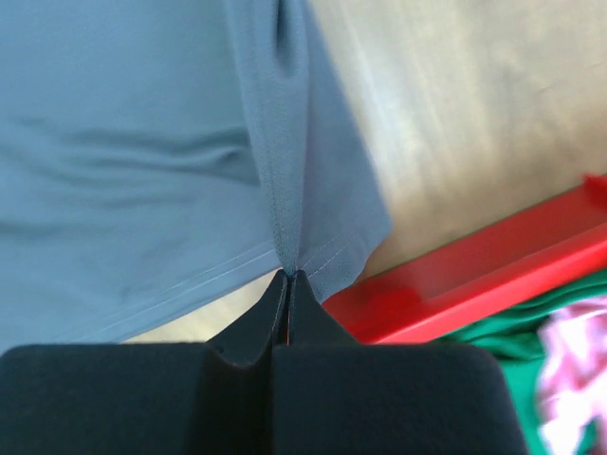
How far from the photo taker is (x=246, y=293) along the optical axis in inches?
9.87

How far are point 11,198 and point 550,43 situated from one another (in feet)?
1.03

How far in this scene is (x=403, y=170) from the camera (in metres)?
0.22

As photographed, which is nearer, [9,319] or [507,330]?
[507,330]

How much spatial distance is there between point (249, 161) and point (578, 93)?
0.628 feet

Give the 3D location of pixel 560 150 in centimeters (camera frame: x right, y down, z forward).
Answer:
(15.4, -4.8, 22.3)

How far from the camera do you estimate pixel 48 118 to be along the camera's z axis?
19.8 cm

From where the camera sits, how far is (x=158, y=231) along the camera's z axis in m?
0.23

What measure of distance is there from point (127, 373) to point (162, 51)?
0.20 meters

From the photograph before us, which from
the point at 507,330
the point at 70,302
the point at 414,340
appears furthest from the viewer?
the point at 70,302

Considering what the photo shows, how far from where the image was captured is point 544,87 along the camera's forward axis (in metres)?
0.21

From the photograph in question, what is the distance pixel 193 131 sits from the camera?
0.20 m

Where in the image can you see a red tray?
(474, 276)

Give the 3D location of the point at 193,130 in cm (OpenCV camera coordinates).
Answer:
(-6.2, -5.5, 20.5)

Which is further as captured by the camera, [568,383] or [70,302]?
[70,302]

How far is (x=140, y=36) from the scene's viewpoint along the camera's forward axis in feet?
0.61

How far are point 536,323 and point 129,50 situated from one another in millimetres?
252

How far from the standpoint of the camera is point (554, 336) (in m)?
0.18
